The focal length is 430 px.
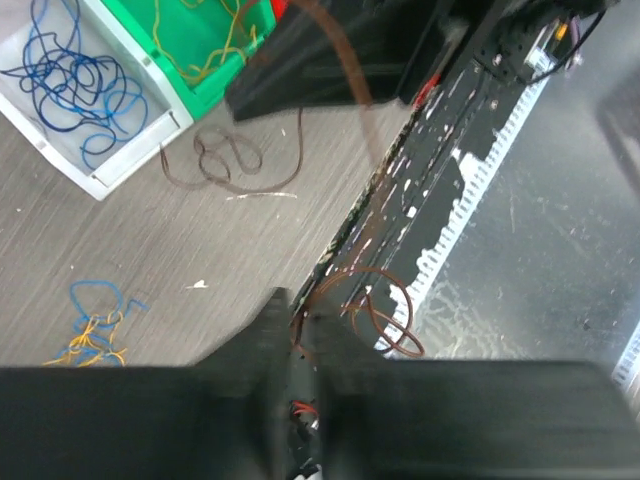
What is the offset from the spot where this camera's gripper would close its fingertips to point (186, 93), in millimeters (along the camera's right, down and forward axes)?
(-117, -155, 249)

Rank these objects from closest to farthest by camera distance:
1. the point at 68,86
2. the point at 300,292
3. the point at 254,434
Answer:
the point at 254,434
the point at 68,86
the point at 300,292

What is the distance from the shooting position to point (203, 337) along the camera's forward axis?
467mm

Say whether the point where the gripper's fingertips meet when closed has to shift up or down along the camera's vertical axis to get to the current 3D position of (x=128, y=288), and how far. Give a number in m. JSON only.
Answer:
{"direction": "down", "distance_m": 0.032}

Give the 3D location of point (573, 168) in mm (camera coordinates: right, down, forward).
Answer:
(346, -98, 601)

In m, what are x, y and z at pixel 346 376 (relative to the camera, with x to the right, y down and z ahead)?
(0.004, 0.023, 0.072)

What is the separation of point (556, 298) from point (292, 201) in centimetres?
39.5

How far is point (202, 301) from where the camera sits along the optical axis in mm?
465

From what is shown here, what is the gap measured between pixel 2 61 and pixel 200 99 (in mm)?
185

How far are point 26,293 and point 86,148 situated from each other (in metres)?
0.155

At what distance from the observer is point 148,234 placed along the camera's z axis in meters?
0.444

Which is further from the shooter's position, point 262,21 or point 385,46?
point 262,21

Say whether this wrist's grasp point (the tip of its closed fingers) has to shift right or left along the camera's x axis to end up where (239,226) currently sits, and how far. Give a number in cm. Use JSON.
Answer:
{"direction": "left", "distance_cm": 8.1}

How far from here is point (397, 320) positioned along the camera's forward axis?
1.749ft

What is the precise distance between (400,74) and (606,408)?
7.25 inches

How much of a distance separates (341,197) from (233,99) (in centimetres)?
32.2

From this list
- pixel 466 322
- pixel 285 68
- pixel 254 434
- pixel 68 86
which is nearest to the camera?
pixel 254 434

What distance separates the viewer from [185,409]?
42mm

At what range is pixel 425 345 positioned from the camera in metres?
0.546

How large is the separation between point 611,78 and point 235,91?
0.634m

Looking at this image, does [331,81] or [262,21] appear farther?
[262,21]

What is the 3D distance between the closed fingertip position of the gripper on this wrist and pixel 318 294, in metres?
0.358

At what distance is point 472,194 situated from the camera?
21.86 inches

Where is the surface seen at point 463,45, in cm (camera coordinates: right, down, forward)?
(5.8, -7.9, 17.7)

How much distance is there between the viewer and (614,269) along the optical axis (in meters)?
0.633

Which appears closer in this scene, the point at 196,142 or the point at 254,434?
the point at 254,434

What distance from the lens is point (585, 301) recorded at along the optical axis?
2.036 feet
